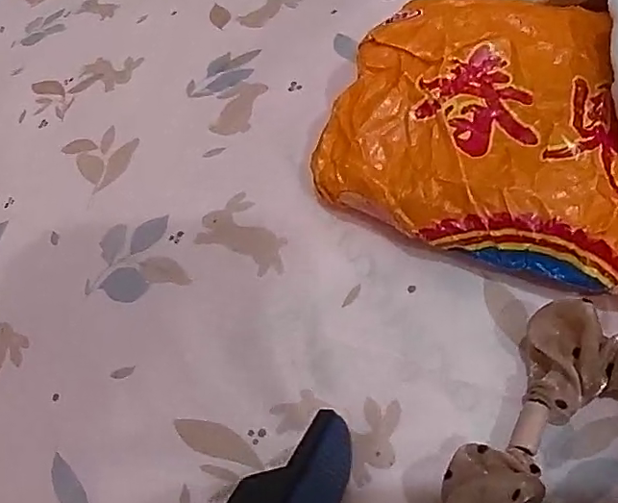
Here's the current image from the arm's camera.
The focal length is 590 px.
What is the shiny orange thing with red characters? A plastic bag or package
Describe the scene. A crinkled orange plastic package with red characters lies on a pale pinkish fabric printed with rabbits and leaves. At the lower right is a gathered beige item with dark dots, partly cut off by the frame. A dark gripper finger reaches in from the bottom edge.
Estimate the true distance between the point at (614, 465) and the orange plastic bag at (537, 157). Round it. 0.07 metres
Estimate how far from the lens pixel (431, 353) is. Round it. 0.13 metres
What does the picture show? It shows an orange plastic package and a beige dotted fabric item on a rabbit-and-leaf print cloth, with a dark gripper tip at the bottom.
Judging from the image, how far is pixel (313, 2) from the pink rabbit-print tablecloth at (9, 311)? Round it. 0.15 metres
